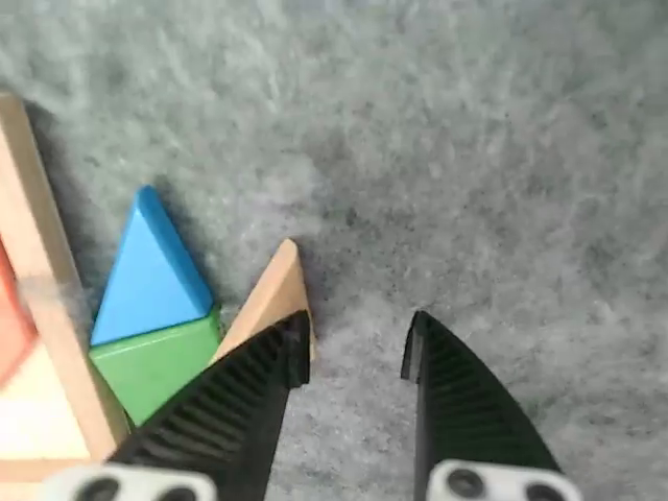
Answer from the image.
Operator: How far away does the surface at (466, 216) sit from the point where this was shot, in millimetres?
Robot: 111 mm
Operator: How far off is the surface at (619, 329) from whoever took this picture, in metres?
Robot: 0.122 m
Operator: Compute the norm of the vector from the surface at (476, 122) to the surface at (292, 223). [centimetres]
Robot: 4.7 cm
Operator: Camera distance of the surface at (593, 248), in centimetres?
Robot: 11.3 cm
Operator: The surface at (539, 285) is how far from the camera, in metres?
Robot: 0.118 m
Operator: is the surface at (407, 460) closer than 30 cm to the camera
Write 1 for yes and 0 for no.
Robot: 1
